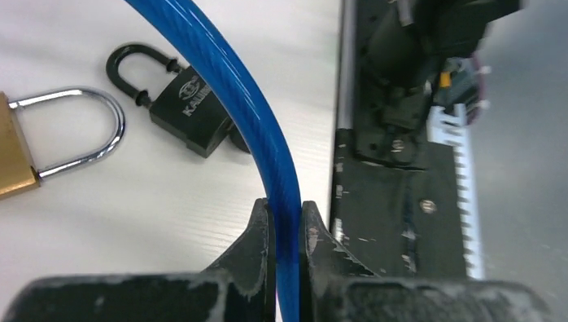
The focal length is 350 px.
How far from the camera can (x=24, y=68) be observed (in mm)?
245

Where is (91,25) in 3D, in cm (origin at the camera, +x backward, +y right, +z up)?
(-27.0, -14.6, 10.3)

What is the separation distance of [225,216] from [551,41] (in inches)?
17.74

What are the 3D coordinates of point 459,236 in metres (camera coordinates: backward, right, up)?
(-0.277, 0.142, -0.061)

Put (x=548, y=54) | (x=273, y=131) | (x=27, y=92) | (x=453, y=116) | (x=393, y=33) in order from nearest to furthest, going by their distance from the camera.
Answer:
(x=273, y=131) < (x=27, y=92) < (x=393, y=33) < (x=453, y=116) < (x=548, y=54)

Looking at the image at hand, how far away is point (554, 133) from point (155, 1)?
416mm

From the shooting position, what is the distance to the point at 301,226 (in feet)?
0.37

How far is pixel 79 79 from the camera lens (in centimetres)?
25.2

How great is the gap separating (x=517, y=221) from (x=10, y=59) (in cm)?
41.7

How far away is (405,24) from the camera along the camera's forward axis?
24.9 cm

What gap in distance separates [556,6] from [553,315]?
406 mm

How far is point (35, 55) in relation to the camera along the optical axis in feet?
0.82

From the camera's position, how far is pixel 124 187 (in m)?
0.23

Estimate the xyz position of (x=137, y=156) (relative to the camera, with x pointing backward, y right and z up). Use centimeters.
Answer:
(-24.1, -10.0, 0.3)

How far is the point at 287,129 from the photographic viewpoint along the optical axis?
28.0 cm

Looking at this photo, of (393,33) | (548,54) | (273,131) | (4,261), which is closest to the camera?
(273,131)

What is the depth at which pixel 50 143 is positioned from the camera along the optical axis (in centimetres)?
23.0

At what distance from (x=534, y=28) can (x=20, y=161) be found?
0.54 metres

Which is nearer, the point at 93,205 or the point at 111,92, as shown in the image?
the point at 93,205

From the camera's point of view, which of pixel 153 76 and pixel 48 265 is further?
pixel 153 76

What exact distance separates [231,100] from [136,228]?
159 mm

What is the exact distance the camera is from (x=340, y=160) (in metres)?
0.28
